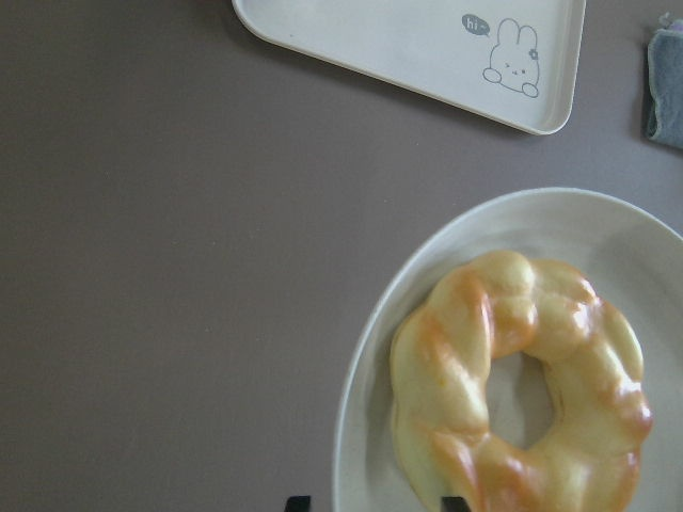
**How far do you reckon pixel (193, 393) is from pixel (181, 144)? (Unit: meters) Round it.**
0.17

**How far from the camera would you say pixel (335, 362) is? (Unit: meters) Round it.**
0.38

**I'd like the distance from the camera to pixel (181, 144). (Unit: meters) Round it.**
0.34

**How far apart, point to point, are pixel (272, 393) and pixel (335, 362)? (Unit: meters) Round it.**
0.05

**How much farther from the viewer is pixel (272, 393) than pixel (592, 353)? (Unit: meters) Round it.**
0.17

